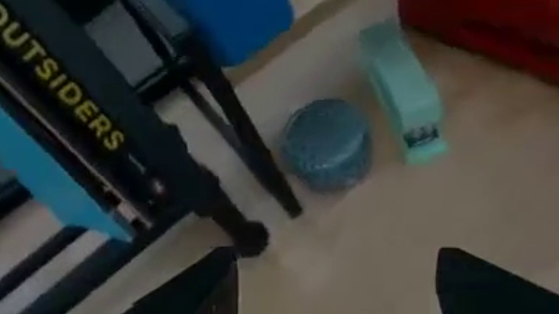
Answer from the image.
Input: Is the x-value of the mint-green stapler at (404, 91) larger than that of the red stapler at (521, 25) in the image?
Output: no
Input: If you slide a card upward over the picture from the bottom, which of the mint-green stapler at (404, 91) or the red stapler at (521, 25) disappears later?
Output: the red stapler
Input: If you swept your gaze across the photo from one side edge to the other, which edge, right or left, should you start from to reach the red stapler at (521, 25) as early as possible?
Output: right
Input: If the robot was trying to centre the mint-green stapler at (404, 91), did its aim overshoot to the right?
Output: no
